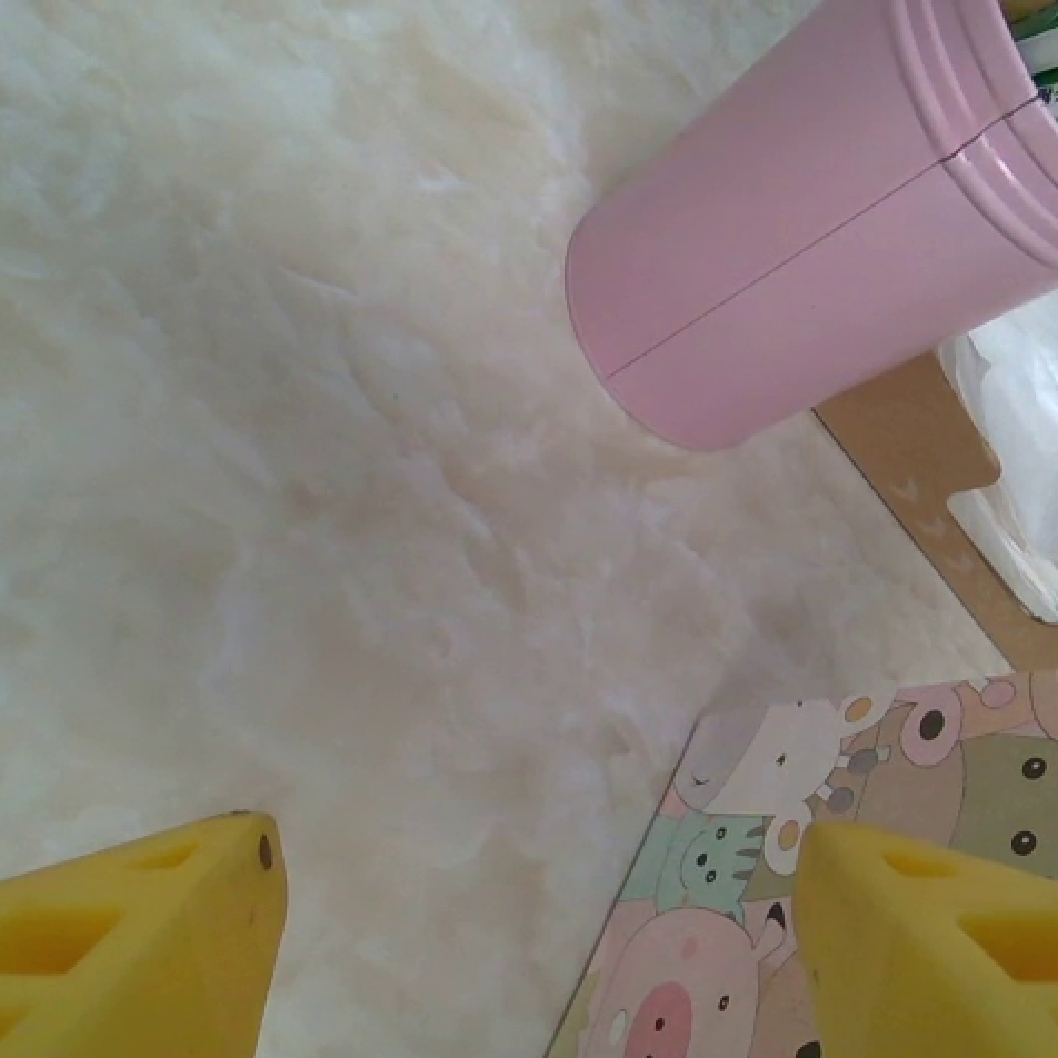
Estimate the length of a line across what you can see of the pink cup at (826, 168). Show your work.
Physical size: about 9.5 cm
Endpoints: (771, 52), (916, 355)
Apparent size = sqrt((916 - 771)^2 + (355 - 52)^2) = 336 px
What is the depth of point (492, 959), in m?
0.24
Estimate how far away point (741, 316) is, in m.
0.26
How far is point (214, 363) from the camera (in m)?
0.23
